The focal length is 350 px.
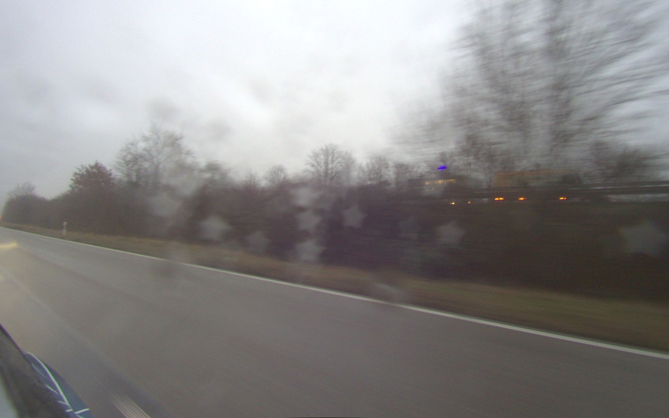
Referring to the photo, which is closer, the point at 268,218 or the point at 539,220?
the point at 539,220

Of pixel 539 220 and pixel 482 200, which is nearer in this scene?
pixel 539 220

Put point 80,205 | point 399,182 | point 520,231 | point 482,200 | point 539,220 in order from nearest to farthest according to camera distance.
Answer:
point 520,231 < point 539,220 < point 482,200 < point 399,182 < point 80,205

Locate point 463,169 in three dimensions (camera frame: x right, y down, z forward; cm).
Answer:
(421, -118, 1087)

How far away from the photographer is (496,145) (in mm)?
10321

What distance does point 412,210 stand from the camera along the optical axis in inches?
535

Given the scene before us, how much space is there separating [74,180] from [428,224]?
38.9 metres

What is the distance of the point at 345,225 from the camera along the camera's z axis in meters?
12.4

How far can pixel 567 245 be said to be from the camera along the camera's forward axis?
27.4 ft

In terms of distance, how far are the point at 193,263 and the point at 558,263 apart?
9.71 metres

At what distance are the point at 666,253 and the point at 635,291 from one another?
40.9 inches

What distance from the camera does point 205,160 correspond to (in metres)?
26.7

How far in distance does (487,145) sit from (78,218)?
3769 centimetres

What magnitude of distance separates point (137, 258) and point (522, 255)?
11701mm

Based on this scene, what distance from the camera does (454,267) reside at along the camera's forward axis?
9414 millimetres

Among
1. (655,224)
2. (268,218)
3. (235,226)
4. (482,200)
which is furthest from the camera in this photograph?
(235,226)

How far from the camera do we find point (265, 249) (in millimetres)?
15156

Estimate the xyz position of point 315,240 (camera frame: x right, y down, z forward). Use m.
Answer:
(-0.61, 1.40, 15.20)

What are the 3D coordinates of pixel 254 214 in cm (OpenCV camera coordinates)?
(-342, 28, 1598)

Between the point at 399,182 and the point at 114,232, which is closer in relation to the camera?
the point at 399,182

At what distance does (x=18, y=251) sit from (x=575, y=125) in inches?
811

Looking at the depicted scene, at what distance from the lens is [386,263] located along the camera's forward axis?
9.93m

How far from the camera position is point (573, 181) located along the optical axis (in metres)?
10.6
